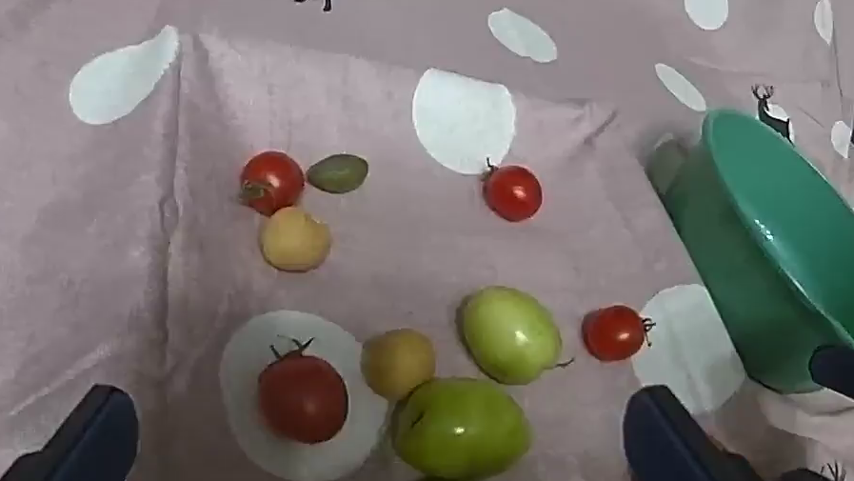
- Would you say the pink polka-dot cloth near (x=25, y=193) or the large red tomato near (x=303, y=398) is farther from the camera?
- The pink polka-dot cloth is the more distant one.
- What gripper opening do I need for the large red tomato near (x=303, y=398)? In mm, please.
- Close to 31 millimetres.
